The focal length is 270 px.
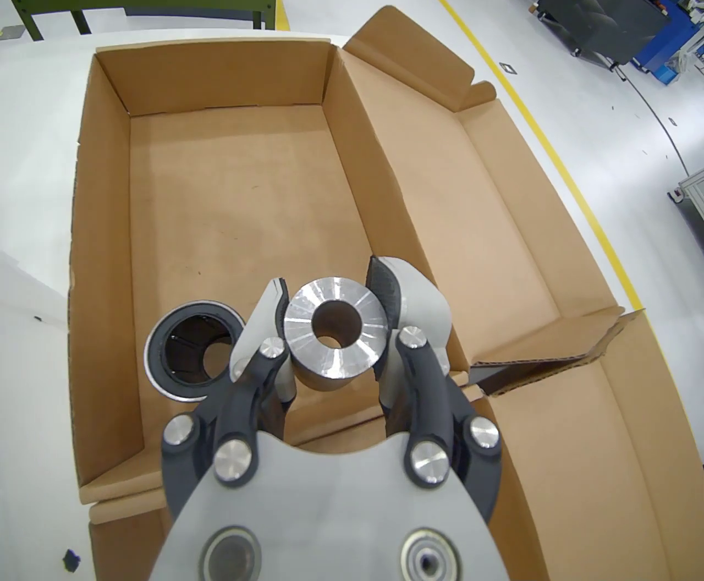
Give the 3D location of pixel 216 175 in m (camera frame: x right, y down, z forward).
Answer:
(-0.119, -0.098, 0.243)

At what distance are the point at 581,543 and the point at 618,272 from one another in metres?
1.517

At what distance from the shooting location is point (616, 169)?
1.435 metres

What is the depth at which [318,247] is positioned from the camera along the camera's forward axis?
23.6 centimetres

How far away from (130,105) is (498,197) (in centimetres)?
40.2

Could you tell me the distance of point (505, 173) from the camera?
1.046ft

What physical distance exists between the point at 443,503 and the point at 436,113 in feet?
1.209

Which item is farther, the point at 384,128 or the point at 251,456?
the point at 384,128

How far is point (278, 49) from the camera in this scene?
234mm

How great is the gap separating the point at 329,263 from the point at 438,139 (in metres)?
0.180

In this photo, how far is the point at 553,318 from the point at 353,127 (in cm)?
27.7

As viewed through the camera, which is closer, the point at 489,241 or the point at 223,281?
the point at 223,281

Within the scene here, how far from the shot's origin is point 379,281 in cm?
11.6

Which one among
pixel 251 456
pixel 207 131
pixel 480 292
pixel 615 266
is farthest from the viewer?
pixel 615 266

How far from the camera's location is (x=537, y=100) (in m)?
1.508

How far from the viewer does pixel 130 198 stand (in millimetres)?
219

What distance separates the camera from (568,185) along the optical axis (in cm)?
126.9

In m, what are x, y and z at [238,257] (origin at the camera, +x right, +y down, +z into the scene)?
(-0.088, -0.019, 0.221)

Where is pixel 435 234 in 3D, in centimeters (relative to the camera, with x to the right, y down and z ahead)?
(6.7, -3.4, 19.1)

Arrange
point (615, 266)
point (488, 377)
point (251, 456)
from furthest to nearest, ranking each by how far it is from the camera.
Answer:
1. point (615, 266)
2. point (488, 377)
3. point (251, 456)

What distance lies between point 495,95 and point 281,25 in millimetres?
1571

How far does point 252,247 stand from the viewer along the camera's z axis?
0.226 meters

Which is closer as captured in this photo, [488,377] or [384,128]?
[488,377]
